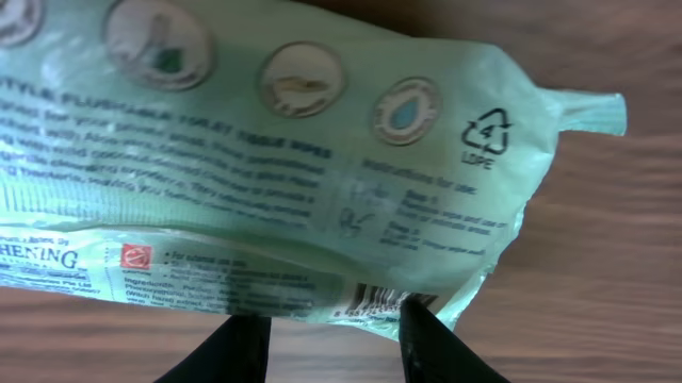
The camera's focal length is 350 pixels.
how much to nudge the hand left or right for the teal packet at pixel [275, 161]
Left 1.1 centimeters

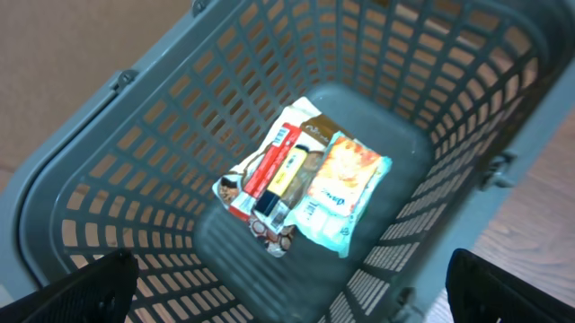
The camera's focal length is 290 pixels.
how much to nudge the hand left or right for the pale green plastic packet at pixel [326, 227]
Right 4.3 centimeters

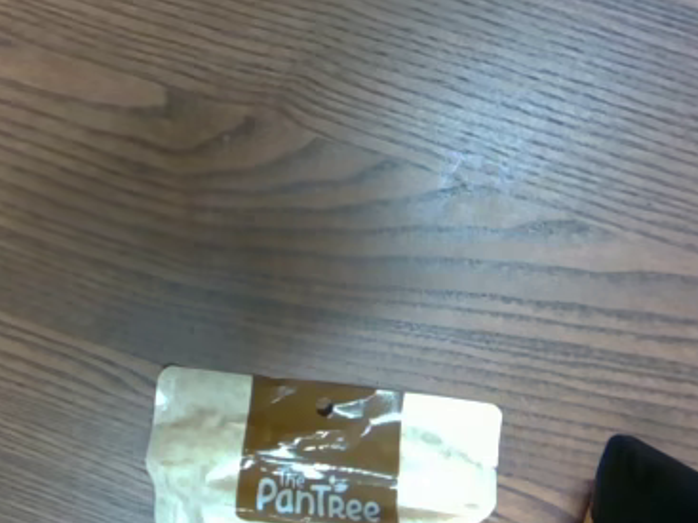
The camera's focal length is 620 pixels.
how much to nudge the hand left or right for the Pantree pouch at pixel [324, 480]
Right 3.0 centimeters

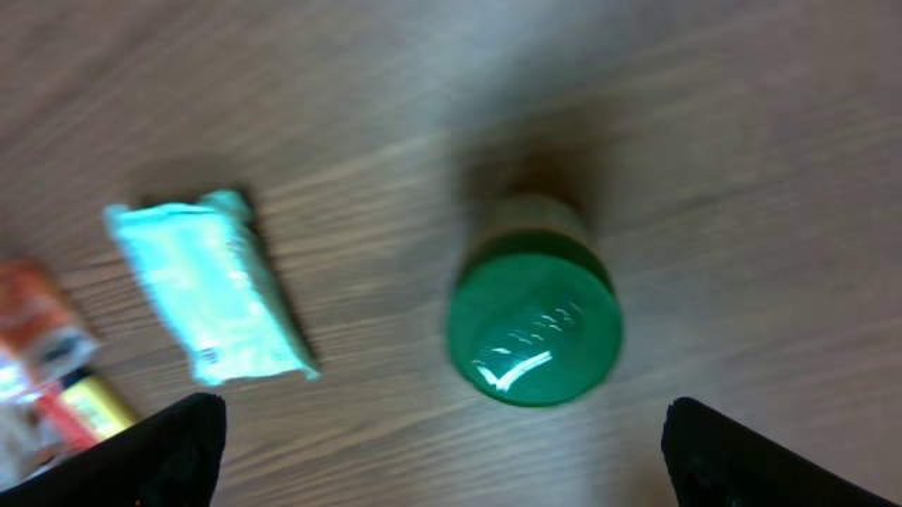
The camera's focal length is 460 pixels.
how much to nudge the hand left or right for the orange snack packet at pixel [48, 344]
Left 25.3 centimeters

